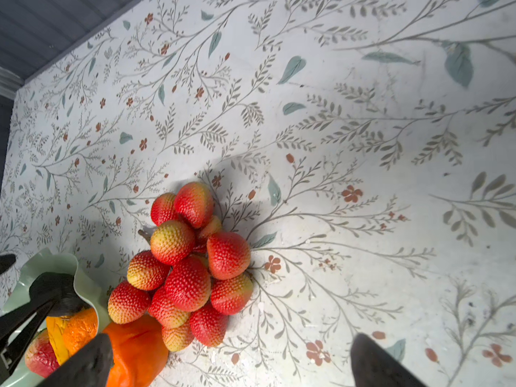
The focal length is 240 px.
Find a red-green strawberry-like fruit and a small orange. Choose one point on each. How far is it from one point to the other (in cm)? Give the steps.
Red-green strawberry-like fruit: pixel (226, 245), depth ≈ 19.8 cm
Small orange: pixel (83, 325), depth ≈ 27.3 cm
Gap across the image ≈ 18.9 cm
Depth gap = 27.3 - 19.8 = 7.5 cm
Distance = sqrt(gap across the image^2 + depth gap^2) = sqrt(18.9^2 + 7.5^2) = 20.3 cm
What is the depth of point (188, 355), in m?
0.262
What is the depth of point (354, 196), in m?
0.201
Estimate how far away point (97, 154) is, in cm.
39.9
